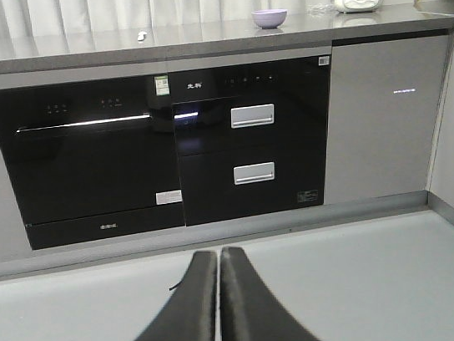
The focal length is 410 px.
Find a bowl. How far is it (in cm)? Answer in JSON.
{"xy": [268, 18], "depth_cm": 148.1}
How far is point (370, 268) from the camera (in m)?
1.501
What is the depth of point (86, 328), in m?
1.334
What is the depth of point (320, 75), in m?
1.488
